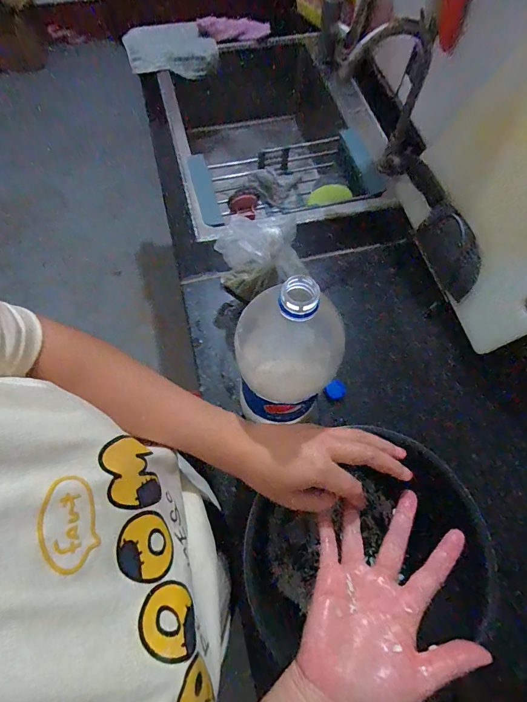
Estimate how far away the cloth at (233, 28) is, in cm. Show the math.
Edge pixels: (197, 28), (271, 31)
Physical size ≈ 18.4 cm
Apparent size = √((271 - 197)² + (31 - 28)²) = 74 px
Focal length ≈ 360 px
Depth = focal length · physical size / apparent size = 360 · 18.4 / 74 = 89.5 cm
